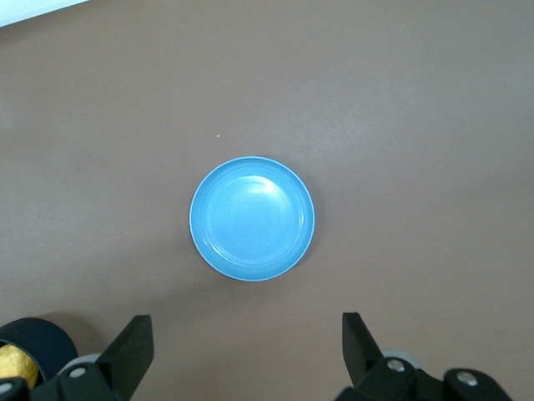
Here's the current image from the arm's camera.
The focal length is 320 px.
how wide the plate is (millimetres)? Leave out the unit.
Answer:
196
